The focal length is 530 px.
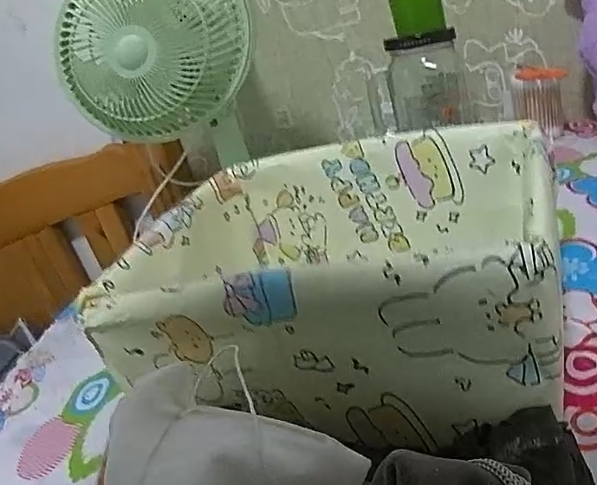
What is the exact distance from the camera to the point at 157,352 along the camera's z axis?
0.213m

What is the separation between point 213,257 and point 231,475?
0.196 metres

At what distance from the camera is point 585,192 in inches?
15.47

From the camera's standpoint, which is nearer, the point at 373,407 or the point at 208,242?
the point at 373,407

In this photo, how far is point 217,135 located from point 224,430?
52.0 centimetres

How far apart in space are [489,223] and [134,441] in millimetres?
226

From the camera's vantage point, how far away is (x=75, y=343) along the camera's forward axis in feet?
1.469

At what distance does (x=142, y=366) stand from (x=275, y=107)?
1.818 feet

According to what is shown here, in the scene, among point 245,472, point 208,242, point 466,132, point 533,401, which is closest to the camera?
point 245,472

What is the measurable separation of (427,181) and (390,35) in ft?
1.329

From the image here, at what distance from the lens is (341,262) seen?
0.169m

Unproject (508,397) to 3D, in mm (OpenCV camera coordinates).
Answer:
(72, 53, 169)

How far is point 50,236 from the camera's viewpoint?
91.5cm

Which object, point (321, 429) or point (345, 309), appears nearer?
point (345, 309)

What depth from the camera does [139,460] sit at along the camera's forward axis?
135 millimetres

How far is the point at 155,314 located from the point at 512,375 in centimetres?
13.4

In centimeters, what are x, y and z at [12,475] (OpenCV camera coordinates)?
(-20.9, 14.0, 30.9)

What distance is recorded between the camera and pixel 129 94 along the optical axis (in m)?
0.509

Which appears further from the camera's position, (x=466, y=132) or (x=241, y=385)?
(x=466, y=132)

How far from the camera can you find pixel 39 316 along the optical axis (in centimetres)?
102.5

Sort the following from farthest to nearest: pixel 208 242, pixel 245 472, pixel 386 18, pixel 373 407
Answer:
pixel 386 18, pixel 208 242, pixel 373 407, pixel 245 472

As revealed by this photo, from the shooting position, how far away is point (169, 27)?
468mm

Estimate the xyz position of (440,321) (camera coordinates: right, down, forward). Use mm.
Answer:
(45, 25, 163)
